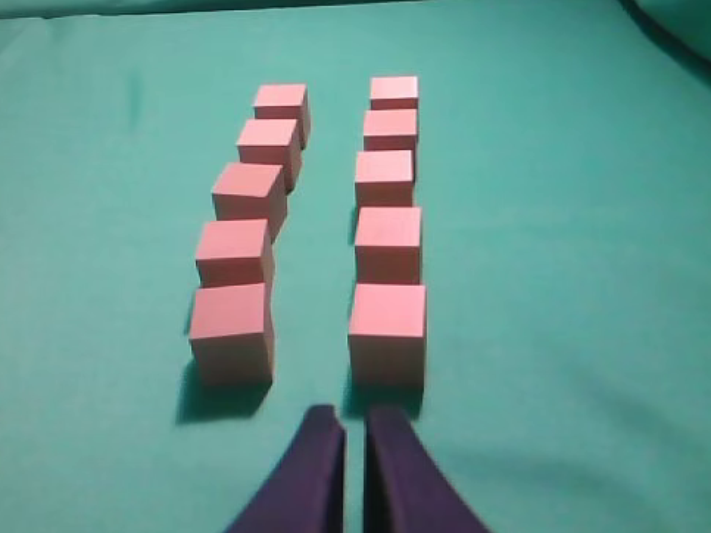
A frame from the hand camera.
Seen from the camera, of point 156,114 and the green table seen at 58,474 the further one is point 156,114.
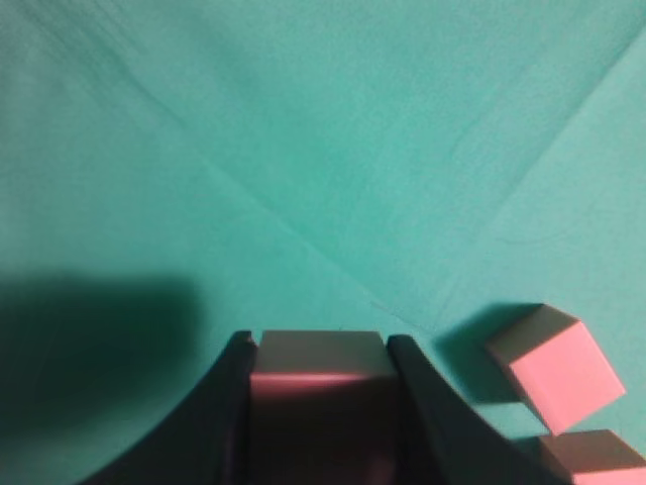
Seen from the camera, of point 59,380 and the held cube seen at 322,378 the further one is point 59,380.
